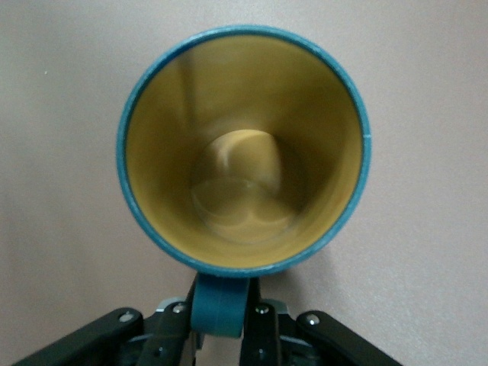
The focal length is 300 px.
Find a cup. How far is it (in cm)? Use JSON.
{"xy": [245, 137], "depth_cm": 18.3}
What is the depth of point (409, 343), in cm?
16.1
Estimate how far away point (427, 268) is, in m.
0.168
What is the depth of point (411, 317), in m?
0.163
